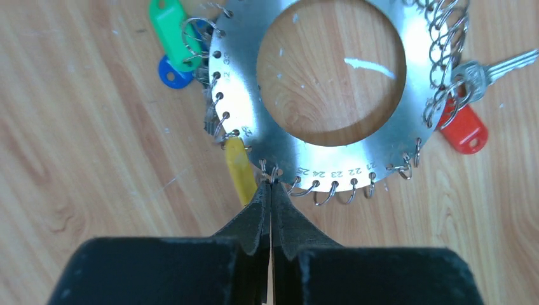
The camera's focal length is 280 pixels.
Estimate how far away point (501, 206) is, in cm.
18.9
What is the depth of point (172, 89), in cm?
18.1
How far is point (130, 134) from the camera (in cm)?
19.2
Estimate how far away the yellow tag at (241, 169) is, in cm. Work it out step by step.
Real span: about 1.3 cm
Edges: (230, 174), (250, 167)
Apparent span = sqrt((250 - 230)^2 + (174 - 167)^2) = 21 px
Depth = focal length * real span / apparent span = 280 * 1.3 / 21 = 17.3 cm
